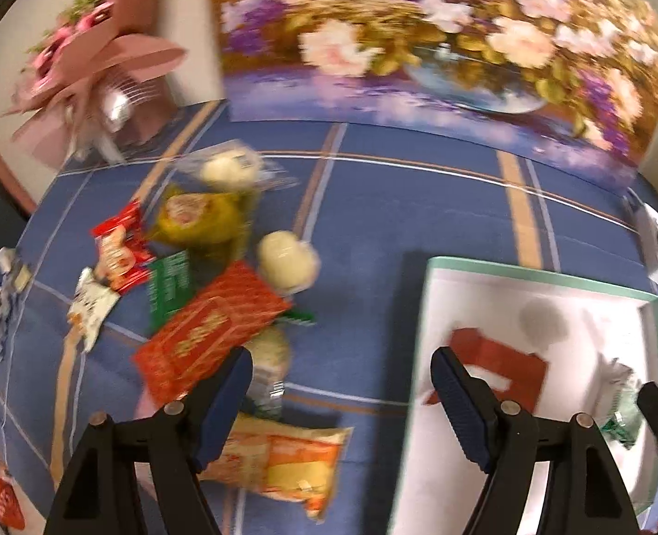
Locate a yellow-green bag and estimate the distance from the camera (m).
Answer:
(201, 222), 0.213 m

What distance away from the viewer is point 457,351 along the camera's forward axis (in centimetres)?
17.0

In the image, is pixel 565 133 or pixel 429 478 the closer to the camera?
pixel 429 478

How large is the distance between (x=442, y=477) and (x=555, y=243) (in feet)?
0.77

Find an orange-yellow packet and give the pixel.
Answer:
[290,463]

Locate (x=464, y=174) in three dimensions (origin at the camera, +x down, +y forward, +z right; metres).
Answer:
(-0.098, 0.263, 0.141)

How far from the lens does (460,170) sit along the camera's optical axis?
10.49 inches

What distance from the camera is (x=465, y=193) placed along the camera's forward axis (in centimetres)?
25.1

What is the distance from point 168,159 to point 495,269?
0.40 meters

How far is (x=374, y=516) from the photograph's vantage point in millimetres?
133

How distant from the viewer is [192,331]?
6.78 inches

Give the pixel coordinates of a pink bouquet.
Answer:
[90,64]

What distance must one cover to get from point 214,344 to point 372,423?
11.5 cm

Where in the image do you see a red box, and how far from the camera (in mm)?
(211, 328), 173 mm

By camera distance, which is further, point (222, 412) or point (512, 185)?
point (512, 185)

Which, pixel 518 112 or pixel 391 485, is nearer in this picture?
pixel 391 485

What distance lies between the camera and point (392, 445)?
0.518ft

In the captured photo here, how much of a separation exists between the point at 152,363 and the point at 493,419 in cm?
19.3

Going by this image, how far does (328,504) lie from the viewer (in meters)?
0.13

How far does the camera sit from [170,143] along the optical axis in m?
0.35

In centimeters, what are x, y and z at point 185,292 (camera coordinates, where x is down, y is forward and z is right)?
(1.8, 19.8, -11.0)

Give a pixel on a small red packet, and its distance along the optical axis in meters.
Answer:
[120, 247], 0.204 meters
